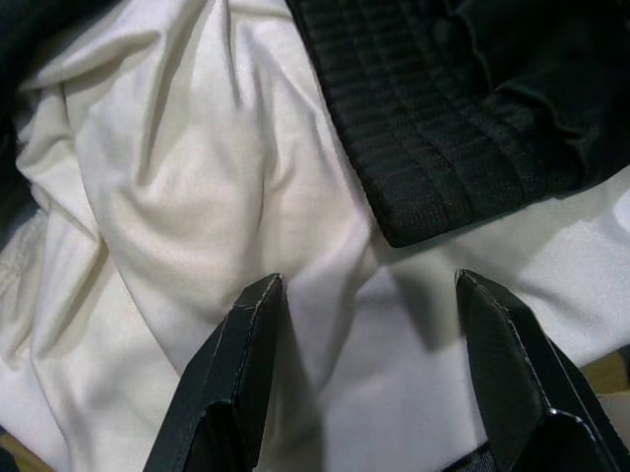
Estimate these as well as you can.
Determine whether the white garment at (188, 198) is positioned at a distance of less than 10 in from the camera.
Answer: yes
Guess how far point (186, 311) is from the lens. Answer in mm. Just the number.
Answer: 98
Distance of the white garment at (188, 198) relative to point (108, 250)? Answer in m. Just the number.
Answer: 0.034
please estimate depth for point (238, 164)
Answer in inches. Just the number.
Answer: 4.3
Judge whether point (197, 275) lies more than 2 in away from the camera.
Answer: yes
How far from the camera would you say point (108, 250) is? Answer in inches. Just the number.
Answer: 4.7
